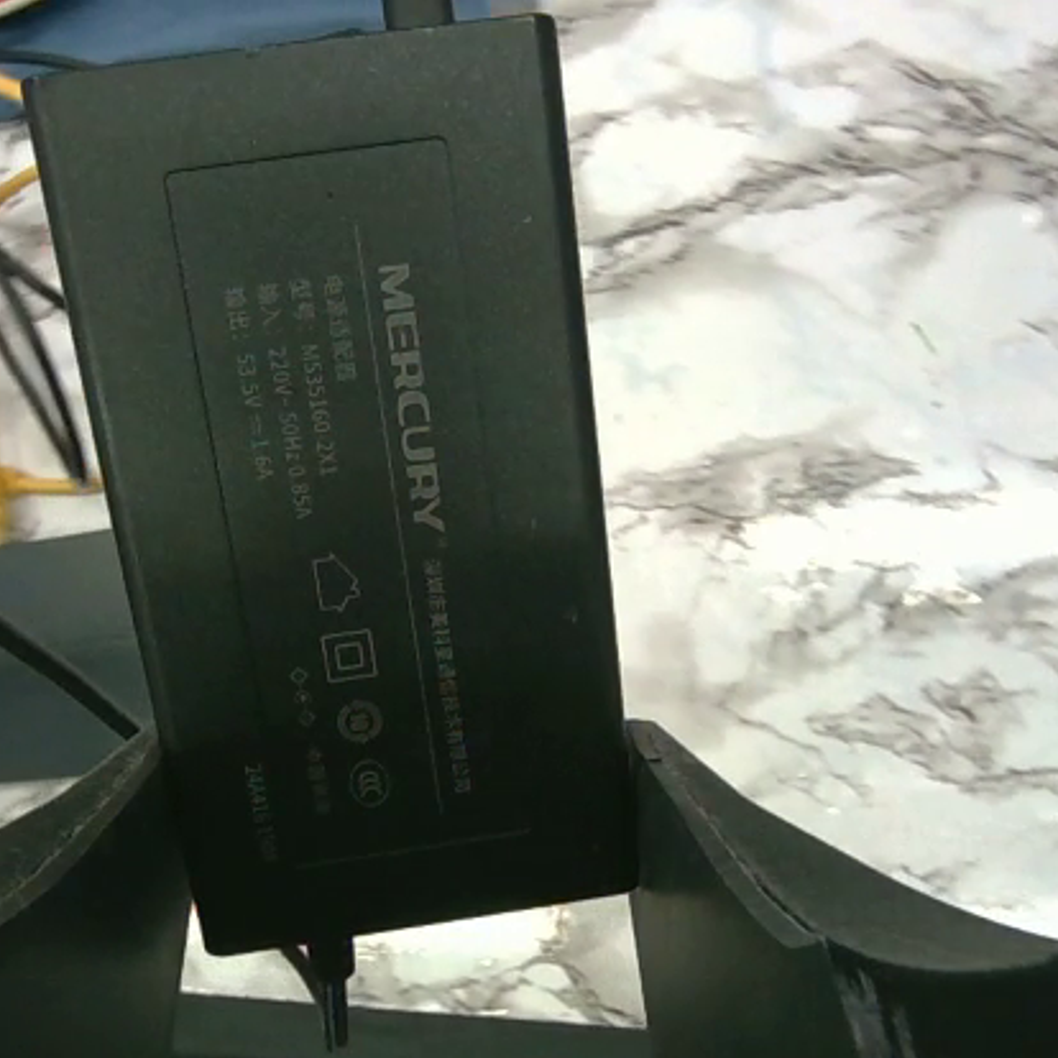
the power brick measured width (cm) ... 6
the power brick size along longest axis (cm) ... 10
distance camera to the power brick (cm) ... 12
